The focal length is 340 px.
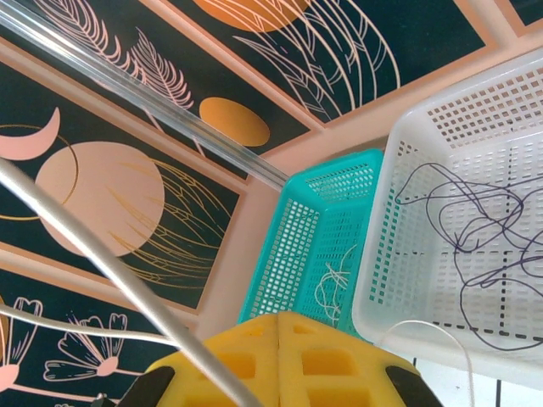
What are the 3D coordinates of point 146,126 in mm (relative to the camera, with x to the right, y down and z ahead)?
(-291, -187, 779)

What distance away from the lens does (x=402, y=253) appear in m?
0.464

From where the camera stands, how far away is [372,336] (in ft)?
1.284

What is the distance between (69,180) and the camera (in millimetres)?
679

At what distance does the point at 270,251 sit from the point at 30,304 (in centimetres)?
45.8

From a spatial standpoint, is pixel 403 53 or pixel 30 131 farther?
pixel 30 131

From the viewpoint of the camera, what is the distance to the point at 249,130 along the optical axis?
2.611 ft

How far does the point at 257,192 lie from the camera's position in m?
0.925

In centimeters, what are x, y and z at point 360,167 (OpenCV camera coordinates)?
(15.3, -6.8, 57.5)

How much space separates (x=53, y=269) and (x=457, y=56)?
0.776 meters

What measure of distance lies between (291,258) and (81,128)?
20.42 inches

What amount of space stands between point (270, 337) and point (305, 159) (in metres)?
0.783

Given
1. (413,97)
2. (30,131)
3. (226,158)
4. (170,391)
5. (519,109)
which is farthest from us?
(226,158)

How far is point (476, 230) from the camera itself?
44.2cm

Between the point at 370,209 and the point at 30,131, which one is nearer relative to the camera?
the point at 370,209

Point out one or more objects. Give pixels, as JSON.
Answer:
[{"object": "white cable", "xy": [110, 271]}]

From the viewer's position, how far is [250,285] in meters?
0.647

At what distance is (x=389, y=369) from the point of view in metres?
0.062
